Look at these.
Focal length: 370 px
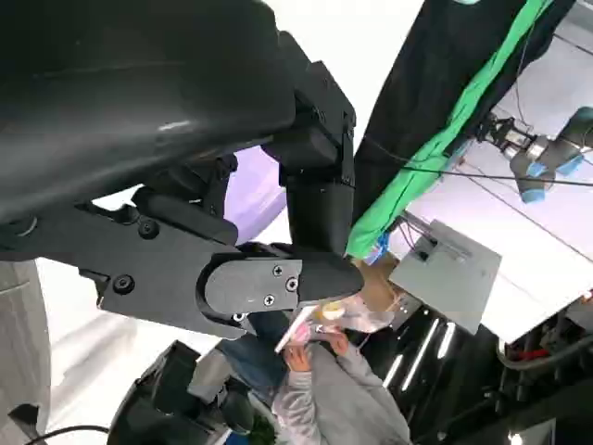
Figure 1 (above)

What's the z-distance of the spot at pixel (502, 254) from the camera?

~2.14m

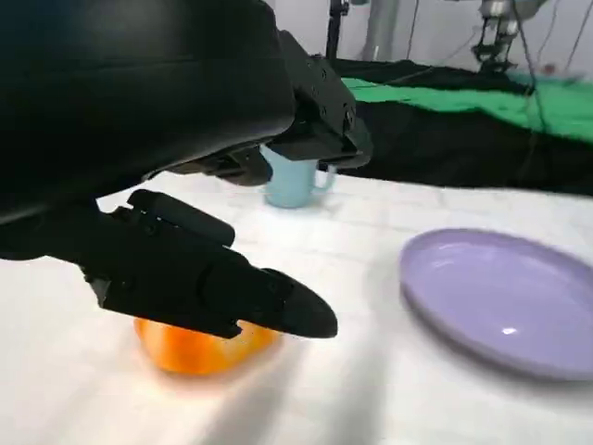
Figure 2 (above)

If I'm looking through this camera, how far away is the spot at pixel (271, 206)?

~0.51m

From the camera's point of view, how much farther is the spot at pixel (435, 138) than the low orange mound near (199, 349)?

~0.56m

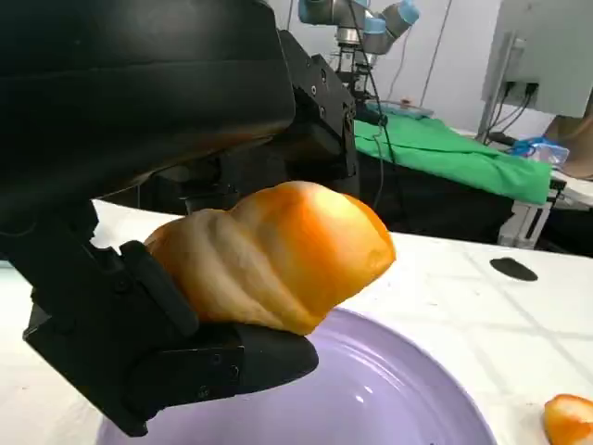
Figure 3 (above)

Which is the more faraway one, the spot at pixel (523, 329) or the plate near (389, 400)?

the spot at pixel (523, 329)

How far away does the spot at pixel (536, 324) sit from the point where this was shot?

~0.37m

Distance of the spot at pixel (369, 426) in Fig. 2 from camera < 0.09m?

no

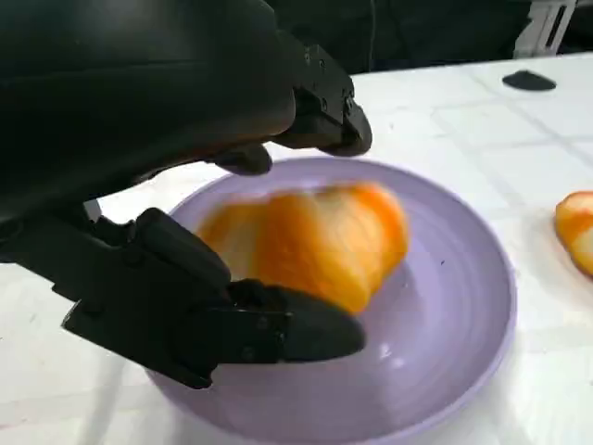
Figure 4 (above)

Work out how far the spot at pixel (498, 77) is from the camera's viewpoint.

~0.46m

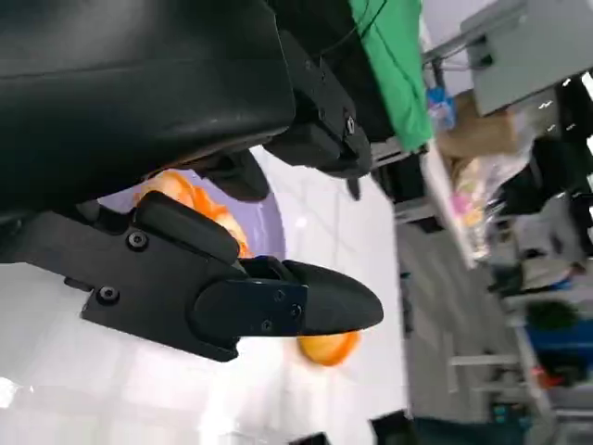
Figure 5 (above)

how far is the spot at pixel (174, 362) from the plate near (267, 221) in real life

~0.17m

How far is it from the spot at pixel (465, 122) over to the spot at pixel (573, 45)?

~0.33m

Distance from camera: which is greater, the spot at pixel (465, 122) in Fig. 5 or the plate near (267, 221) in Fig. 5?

the spot at pixel (465, 122) in Fig. 5

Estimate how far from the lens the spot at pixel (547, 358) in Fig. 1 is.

~3.31m

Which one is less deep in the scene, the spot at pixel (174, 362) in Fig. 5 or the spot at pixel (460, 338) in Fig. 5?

the spot at pixel (174, 362) in Fig. 5

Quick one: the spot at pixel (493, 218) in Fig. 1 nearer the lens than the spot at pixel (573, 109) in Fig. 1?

no

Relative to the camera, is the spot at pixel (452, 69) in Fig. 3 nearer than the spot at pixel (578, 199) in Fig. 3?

no

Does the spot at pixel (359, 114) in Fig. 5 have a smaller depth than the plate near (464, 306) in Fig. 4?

no

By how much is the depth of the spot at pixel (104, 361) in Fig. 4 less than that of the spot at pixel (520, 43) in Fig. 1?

0.64m

